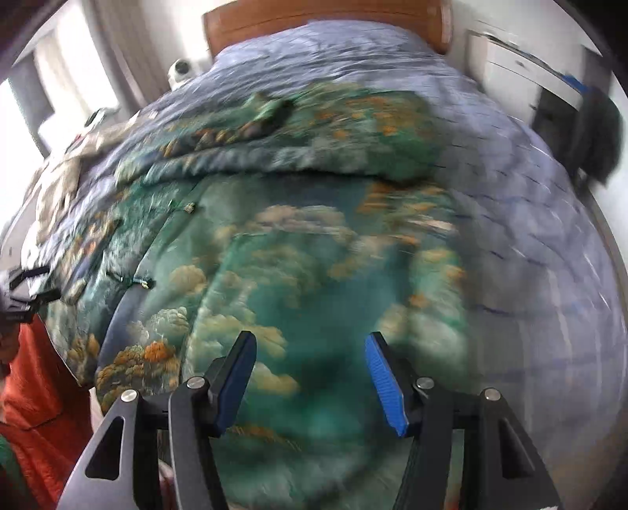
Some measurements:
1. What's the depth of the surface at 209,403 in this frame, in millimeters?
65
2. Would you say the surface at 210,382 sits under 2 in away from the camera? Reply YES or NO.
NO
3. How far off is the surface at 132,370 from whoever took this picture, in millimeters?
132
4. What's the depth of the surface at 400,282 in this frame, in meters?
0.141
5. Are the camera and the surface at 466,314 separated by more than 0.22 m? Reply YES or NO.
NO
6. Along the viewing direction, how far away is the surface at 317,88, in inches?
14.7
